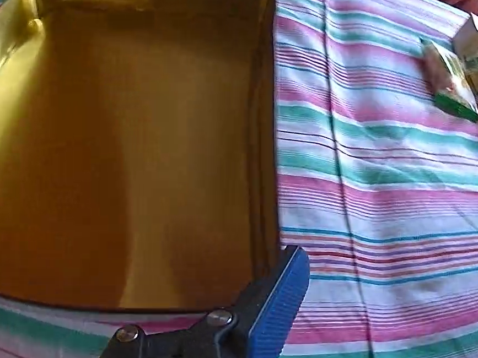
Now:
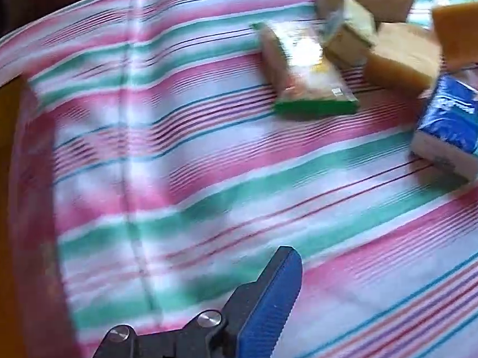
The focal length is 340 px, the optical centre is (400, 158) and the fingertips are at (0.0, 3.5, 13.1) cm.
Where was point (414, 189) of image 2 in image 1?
out of view
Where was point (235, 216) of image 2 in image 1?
[406, 143]
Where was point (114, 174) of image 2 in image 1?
[320, 84]
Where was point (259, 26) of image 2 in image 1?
[425, 42]
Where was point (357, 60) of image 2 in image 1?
out of view
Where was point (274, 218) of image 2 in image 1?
[428, 155]
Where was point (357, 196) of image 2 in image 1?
[472, 166]
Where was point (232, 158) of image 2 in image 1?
[406, 112]
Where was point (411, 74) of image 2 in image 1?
out of view
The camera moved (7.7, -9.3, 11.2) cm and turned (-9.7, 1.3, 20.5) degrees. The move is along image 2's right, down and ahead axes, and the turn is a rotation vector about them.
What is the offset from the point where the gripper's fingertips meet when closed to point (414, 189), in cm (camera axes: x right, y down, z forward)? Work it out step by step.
In image 1: out of view, so can't triangulate
Estimated depth ≈ 22.4 cm
Right of the camera = (x − centre x) × depth / focal length = (414 − 400) × 22.4 / 340 = 0.9 cm
Down from the camera = (y − centre y) × depth / focal length = (189 − 158) × 22.4 / 340 = 2.0 cm
Offset = (right, down, depth) − fingertips = (0.9, 2.0, 22.4) − (0.0, 3.5, 13.1) = (0.9, -1.5, 9.3) cm
Between the fingers? no
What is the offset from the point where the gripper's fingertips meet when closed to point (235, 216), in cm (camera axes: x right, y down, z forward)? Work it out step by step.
In image 1: (406, 143)
Lens distortion: too large to triangulate
Estimated depth ≈ 17.5 cm
Right of the camera ≈ -9.3 cm
Down from the camera ≈ 3.3 cm
Offset = (right, down, depth) − fingertips = (-9.3, 3.3, 17.5) − (0.0, 3.5, 13.1) = (-9.3, -0.2, 4.4) cm
Between the fingers? no
